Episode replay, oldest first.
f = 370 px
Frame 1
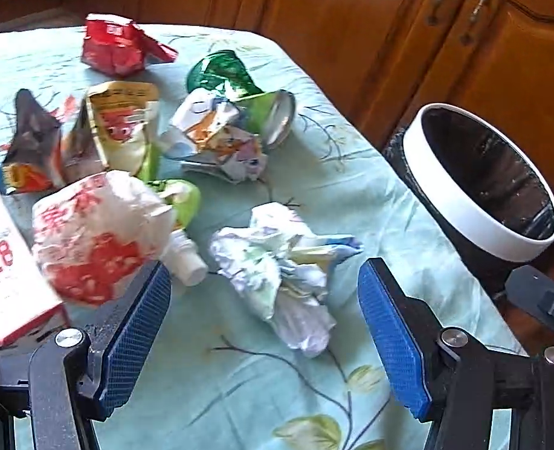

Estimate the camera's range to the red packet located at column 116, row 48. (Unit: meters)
0.250 m
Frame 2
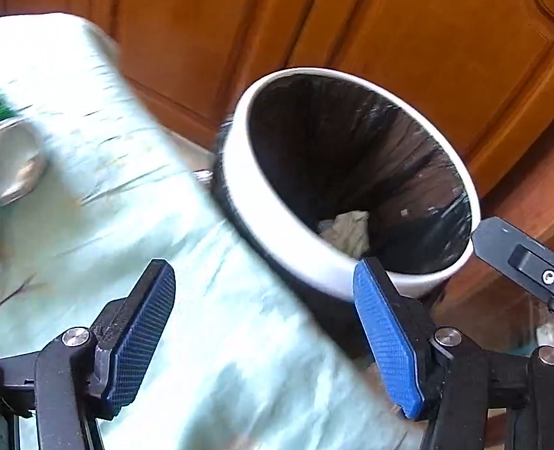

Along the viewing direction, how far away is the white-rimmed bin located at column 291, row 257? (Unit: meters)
0.207 m
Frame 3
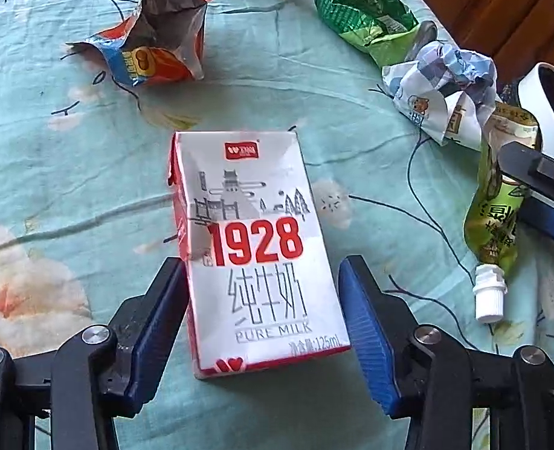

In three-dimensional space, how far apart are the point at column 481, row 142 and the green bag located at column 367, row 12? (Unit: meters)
0.121 m
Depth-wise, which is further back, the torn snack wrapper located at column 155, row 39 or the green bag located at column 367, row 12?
the green bag
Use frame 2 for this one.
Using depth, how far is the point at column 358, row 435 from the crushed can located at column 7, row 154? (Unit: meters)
0.234 m
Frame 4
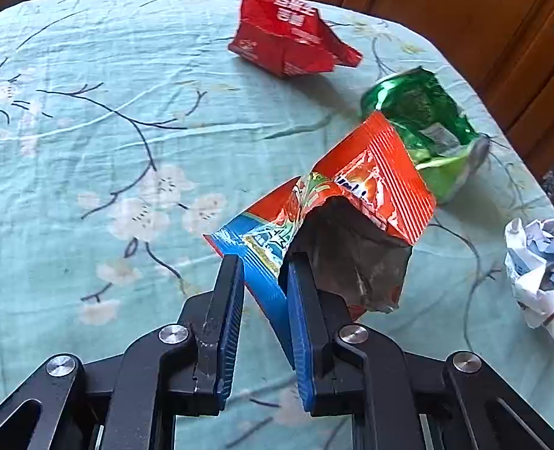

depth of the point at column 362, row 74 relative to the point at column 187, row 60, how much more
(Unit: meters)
0.043 m
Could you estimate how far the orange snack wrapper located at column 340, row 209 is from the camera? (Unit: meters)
0.113 m
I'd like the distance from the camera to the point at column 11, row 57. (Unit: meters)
0.182 m
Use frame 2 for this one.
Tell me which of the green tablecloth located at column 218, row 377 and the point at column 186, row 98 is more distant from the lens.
the point at column 186, row 98
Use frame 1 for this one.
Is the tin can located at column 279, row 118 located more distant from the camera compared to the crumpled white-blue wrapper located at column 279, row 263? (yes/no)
yes
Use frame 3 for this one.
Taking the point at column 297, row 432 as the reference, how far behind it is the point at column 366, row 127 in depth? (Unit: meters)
0.078 m
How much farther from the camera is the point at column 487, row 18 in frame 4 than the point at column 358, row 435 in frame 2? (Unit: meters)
0.346 m
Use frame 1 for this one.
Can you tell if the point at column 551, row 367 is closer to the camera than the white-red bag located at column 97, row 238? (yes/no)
yes
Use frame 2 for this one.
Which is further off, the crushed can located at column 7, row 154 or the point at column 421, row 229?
the point at column 421, row 229
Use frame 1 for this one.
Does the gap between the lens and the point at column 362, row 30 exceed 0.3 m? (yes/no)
yes
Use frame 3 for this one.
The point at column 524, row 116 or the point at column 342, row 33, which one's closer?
the point at column 524, row 116
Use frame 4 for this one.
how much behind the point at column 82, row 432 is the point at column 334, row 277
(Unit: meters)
0.061 m
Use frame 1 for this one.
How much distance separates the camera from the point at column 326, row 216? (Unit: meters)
0.258 m
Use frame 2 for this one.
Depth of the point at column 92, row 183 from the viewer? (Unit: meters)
0.199 m
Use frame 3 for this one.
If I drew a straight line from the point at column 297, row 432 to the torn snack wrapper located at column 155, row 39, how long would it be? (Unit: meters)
0.175 m
